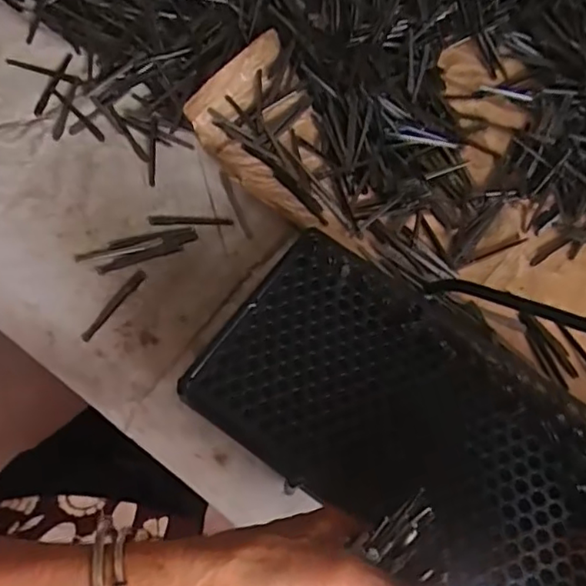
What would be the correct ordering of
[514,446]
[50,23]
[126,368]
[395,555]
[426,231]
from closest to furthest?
[395,555] < [514,446] < [126,368] < [426,231] < [50,23]

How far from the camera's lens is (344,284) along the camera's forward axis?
419 millimetres

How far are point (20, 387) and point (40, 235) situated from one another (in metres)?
0.66

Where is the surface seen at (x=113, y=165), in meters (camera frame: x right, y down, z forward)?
(-0.153, -0.109, 0.527)

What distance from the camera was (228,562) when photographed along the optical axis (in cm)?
28.6

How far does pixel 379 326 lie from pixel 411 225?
0.442 ft

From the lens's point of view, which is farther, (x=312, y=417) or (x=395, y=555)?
(x=312, y=417)

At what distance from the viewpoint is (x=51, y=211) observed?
0.51 meters

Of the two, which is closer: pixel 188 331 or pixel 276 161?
pixel 188 331

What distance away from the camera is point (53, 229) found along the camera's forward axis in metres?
0.50

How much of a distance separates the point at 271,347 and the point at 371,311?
0.239 ft

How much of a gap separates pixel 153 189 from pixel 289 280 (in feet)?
0.55

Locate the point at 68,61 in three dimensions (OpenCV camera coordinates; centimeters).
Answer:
(-20.4, -21.1, 56.2)

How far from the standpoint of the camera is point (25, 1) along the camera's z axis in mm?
591

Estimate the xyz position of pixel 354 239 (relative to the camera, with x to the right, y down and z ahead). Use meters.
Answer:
(0.050, -0.044, 0.500)

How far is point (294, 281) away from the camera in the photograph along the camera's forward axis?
1.378 feet

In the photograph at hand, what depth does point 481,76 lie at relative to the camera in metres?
0.57

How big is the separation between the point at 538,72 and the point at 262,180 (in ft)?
0.93

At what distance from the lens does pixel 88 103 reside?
21.69 inches

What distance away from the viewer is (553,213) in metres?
0.52

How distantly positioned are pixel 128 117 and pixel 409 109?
252mm

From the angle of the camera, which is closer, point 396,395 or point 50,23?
point 396,395

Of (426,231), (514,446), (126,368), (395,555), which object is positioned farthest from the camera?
(426,231)
